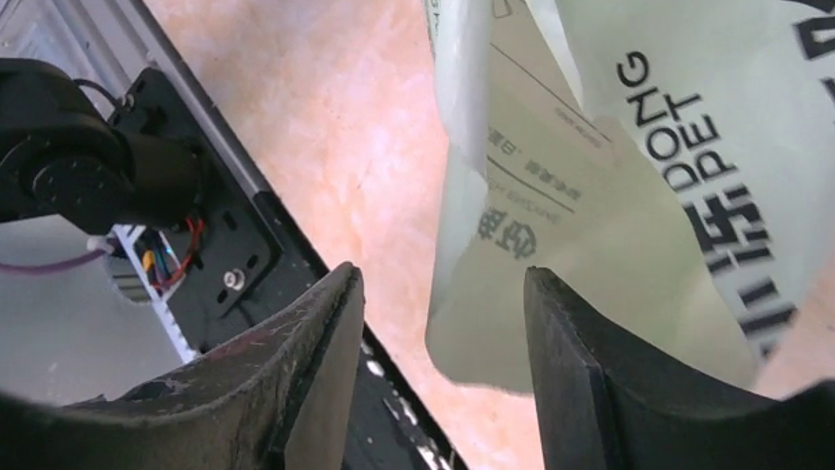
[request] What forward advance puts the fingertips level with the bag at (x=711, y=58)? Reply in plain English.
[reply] The approach depth from the fingertips to the bag is about 7 mm.
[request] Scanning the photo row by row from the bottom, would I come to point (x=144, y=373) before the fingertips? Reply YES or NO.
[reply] YES.
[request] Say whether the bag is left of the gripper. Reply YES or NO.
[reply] NO.
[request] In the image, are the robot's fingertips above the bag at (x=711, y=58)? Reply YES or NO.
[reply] NO.
